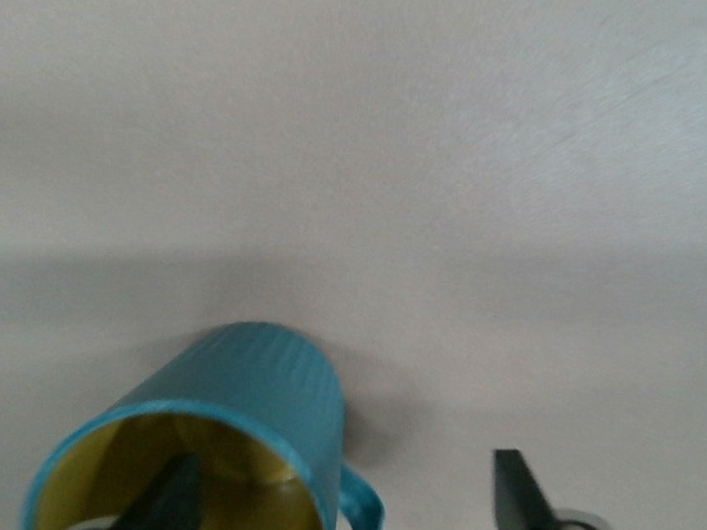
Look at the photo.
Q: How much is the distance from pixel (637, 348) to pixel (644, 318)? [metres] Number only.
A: 0.013
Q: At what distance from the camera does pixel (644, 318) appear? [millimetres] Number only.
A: 218
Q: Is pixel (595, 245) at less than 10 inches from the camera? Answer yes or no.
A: yes
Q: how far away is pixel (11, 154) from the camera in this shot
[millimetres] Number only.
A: 224
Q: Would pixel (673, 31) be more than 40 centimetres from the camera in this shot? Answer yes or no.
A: no
